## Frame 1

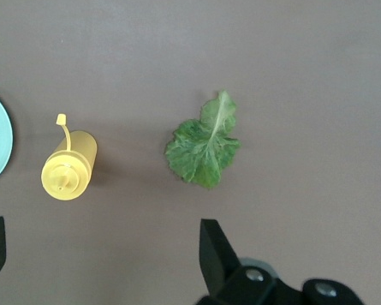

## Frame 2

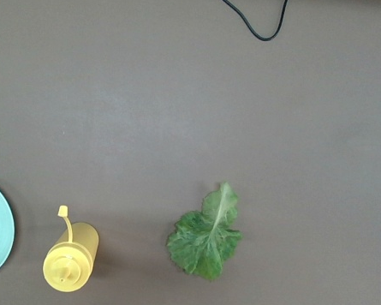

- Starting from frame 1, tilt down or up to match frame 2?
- up
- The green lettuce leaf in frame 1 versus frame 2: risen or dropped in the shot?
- risen
